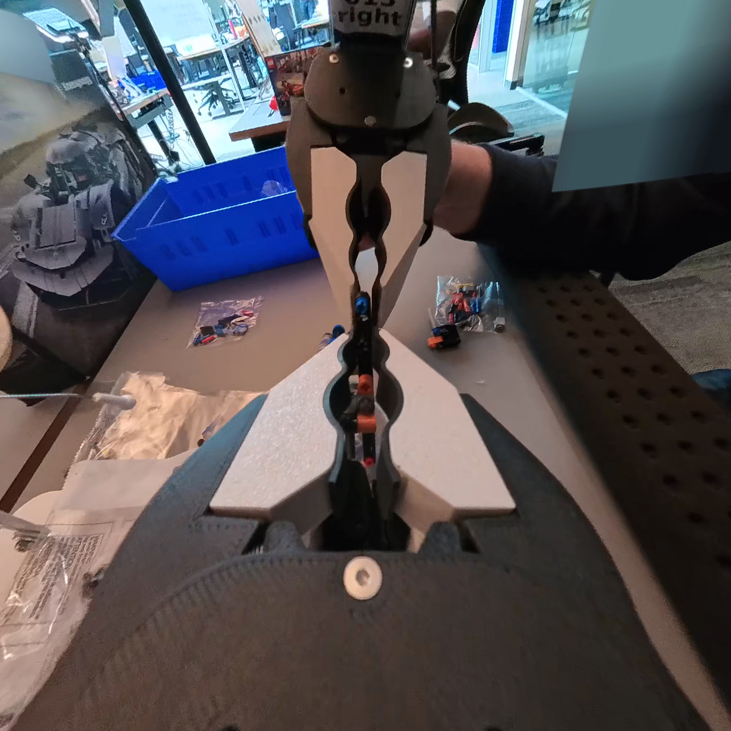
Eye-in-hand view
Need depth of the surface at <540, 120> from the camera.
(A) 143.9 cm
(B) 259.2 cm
(B)
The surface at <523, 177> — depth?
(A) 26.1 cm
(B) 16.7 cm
(A)
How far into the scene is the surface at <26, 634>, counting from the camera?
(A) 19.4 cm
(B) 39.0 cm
(A)
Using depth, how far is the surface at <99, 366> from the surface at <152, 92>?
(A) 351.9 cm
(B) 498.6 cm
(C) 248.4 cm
(A)
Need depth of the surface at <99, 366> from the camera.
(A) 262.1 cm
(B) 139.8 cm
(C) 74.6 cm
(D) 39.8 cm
(D)
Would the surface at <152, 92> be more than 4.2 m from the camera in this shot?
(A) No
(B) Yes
(A)
